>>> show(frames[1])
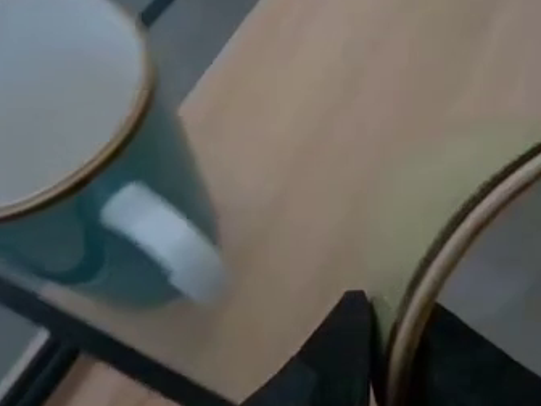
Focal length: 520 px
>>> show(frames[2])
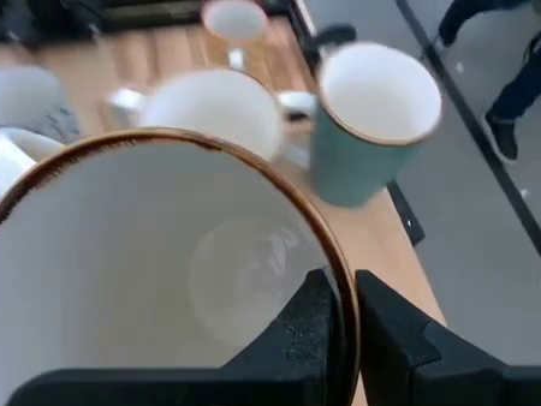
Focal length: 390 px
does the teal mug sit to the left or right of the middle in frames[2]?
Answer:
right
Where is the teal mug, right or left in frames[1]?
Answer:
left
